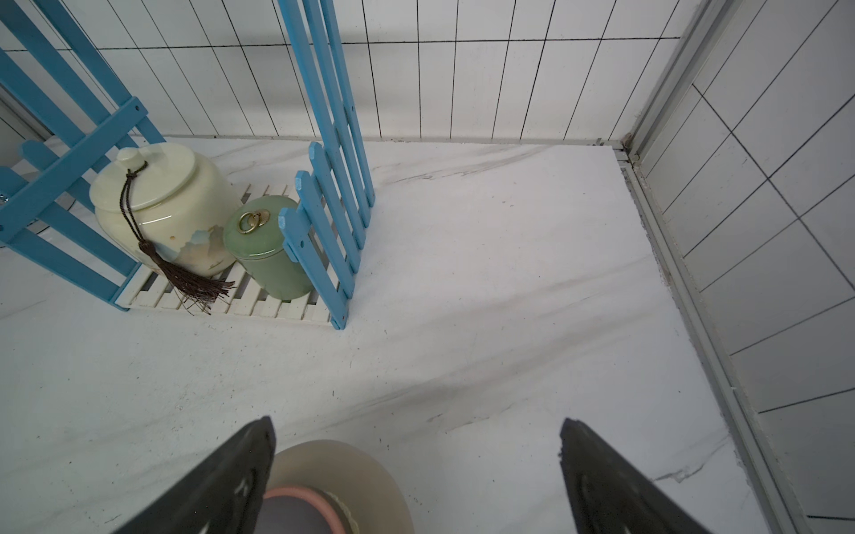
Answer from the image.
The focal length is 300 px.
sideways alignment to the green canister	left 160 millimeters
the green canister forward distance from tips along the tool axis	208 millimeters
